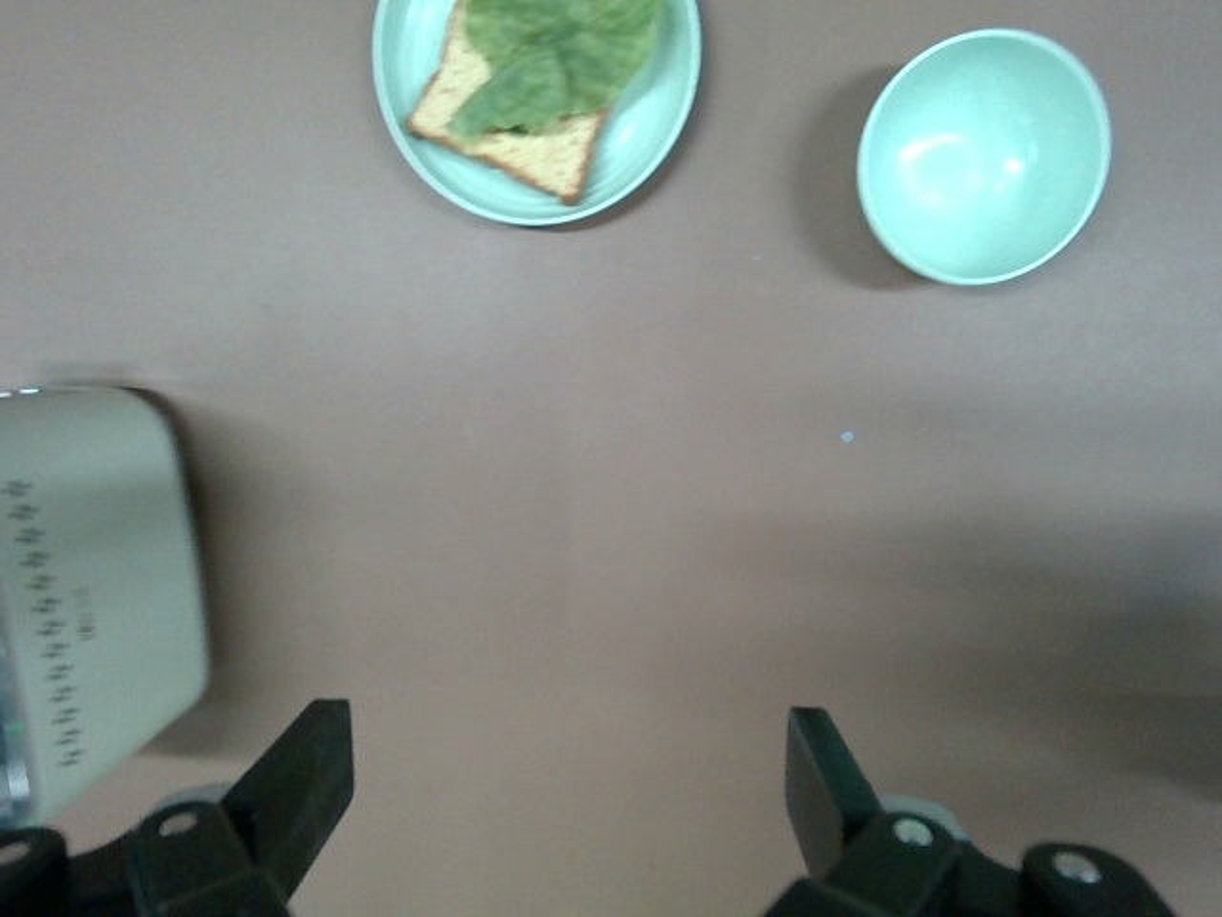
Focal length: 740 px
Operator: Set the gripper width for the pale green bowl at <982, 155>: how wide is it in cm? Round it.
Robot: 14 cm
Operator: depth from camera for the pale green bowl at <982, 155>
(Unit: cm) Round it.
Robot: 45 cm
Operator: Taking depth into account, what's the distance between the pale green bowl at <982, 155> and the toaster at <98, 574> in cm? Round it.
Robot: 59 cm
